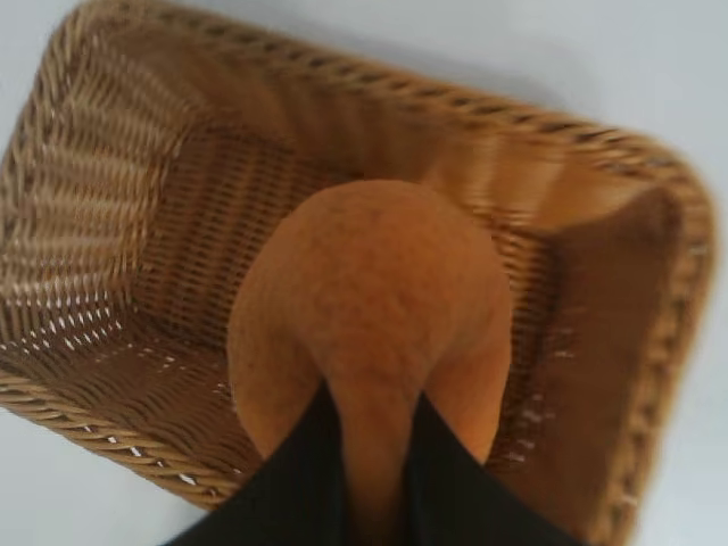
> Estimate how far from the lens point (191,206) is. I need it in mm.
319mm
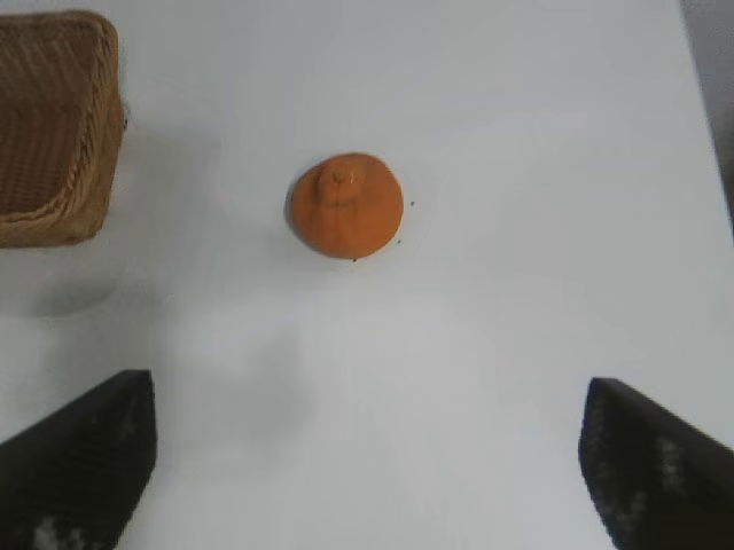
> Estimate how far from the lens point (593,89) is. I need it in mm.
517mm
